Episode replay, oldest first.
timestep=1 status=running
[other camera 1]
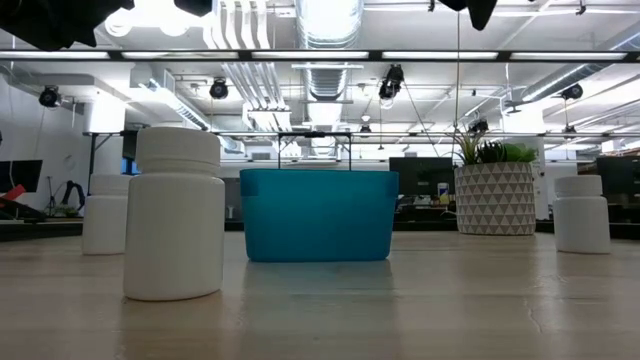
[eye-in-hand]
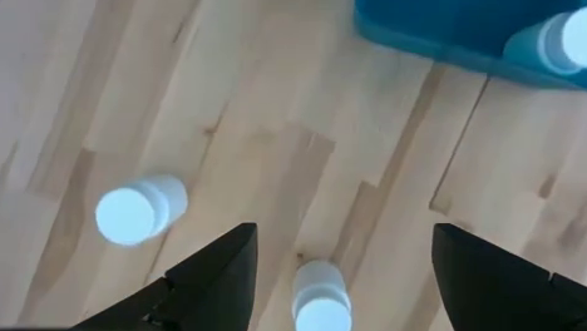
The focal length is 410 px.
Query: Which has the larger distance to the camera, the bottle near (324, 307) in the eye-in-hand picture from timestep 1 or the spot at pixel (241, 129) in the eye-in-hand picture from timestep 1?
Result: the spot at pixel (241, 129) in the eye-in-hand picture from timestep 1
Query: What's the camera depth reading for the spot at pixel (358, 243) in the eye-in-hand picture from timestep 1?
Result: 12.6 inches
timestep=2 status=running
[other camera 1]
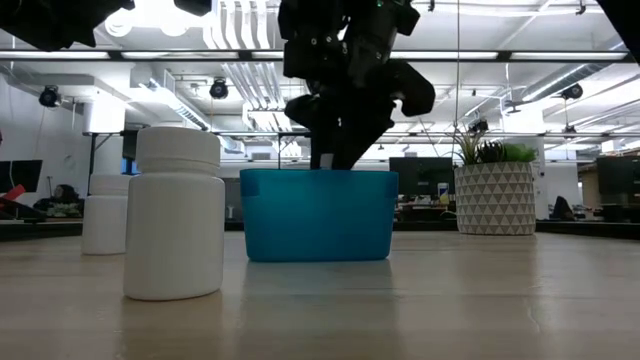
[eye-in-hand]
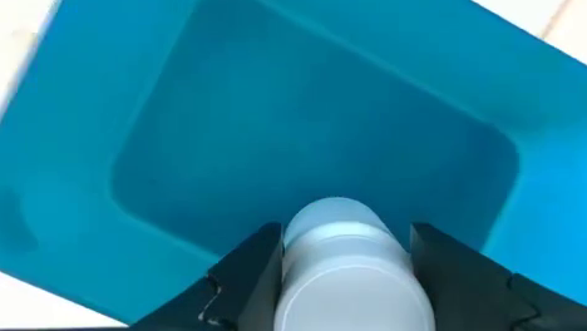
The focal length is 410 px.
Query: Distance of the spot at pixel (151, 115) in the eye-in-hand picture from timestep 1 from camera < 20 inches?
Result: yes
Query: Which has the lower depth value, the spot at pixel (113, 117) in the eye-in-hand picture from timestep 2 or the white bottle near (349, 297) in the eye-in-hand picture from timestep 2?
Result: the white bottle near (349, 297) in the eye-in-hand picture from timestep 2
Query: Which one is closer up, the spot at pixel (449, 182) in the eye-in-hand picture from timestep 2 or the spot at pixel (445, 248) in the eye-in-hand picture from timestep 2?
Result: the spot at pixel (445, 248) in the eye-in-hand picture from timestep 2
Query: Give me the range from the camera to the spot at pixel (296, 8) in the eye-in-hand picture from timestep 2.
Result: 6.8 inches
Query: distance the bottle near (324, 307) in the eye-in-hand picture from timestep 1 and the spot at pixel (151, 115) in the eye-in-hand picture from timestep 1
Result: 7.5 inches
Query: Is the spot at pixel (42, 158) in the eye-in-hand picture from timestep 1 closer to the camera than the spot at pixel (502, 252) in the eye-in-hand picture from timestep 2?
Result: no
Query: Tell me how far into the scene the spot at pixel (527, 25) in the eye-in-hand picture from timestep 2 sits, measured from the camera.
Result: 7.2 inches
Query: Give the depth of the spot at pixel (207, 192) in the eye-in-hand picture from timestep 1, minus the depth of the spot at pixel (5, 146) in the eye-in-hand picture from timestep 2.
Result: 8.2 inches
